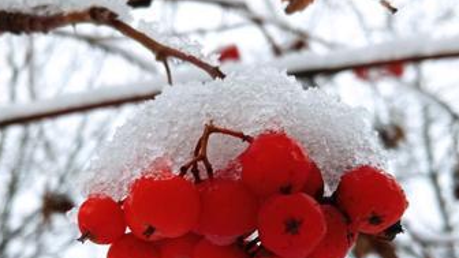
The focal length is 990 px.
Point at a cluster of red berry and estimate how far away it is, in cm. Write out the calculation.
Location: (242, 223)
Edges: (81, 236), (406, 206)
Size in the image = √((406 − 81)² + (236 − 206)²) = 326 px
Physical size ≈ 4.4 cm
Distance = focal length × physical size ÷ size in the image = 990 × 4.4 ÷ 326 = 13.4 cm
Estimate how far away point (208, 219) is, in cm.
13.1
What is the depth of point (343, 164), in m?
0.14
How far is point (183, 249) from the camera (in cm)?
13.5
